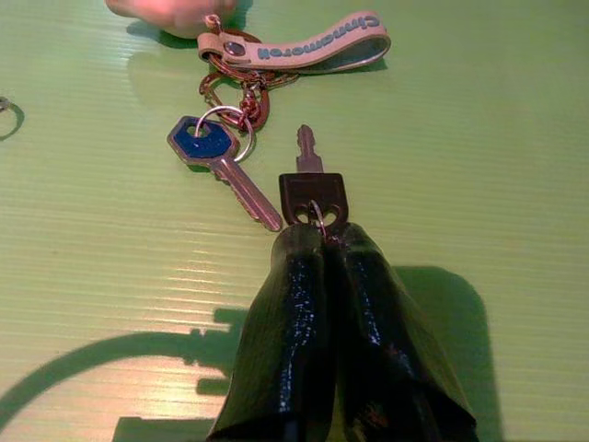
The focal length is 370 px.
### which is deeper the blue-headed key at 207,144 or the tan strap at 304,51
That would be the tan strap.

### Which is further off, the spot at 317,142 or the spot at 210,362?
I'd go with the spot at 317,142.

### From the camera, how far is the black-headed key at 311,195 (centimetres)?
11.5cm.

### Does the spot at 467,62 sit beyond the 7cm mark from the camera? Answer yes or no.
yes

